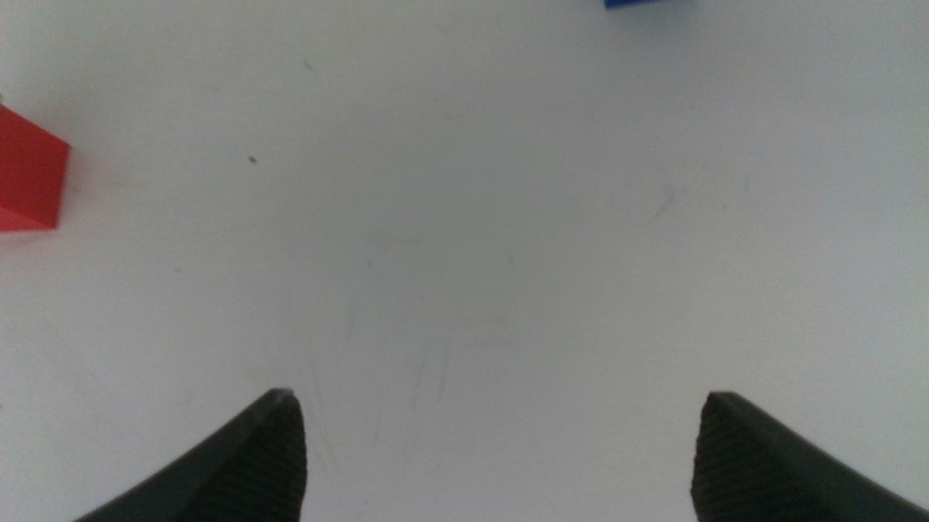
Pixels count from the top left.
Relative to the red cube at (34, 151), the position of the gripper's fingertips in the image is lower.
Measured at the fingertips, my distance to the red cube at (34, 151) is 0.341 meters.
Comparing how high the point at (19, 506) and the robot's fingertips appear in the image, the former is lower.
